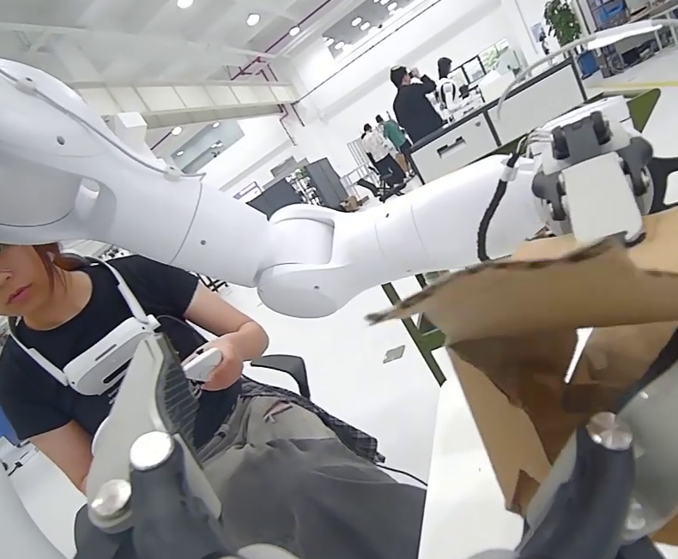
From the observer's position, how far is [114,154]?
14.56 inches

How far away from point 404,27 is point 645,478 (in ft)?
22.477

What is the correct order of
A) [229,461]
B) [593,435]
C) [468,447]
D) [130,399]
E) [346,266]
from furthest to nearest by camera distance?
1. [229,461]
2. [468,447]
3. [346,266]
4. [130,399]
5. [593,435]

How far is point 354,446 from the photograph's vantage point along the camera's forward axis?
0.917 meters

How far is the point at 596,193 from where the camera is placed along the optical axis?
13.6cm

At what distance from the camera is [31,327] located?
74.6 cm

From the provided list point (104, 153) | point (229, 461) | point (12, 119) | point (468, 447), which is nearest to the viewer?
point (12, 119)

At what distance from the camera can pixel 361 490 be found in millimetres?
612

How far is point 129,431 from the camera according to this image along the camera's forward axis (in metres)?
0.094

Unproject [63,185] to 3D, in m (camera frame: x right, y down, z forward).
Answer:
(-0.224, -0.075, 0.361)

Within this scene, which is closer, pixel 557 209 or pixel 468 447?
pixel 557 209

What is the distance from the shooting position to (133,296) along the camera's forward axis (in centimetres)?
82.2

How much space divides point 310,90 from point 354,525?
671.1cm

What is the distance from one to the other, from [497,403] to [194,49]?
6.850m

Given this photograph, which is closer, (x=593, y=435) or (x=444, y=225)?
(x=593, y=435)

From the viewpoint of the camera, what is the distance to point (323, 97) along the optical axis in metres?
6.251

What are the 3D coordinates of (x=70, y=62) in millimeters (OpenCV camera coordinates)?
(-3008, -2426, 5007)

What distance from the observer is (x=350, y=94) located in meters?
6.112

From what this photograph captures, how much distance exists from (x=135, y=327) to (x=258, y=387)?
0.308 meters

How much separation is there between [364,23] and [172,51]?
2636 mm

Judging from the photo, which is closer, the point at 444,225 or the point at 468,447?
the point at 444,225

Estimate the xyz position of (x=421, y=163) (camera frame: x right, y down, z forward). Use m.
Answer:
(0.346, -0.503, 1.806)

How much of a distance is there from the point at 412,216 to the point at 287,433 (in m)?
0.583
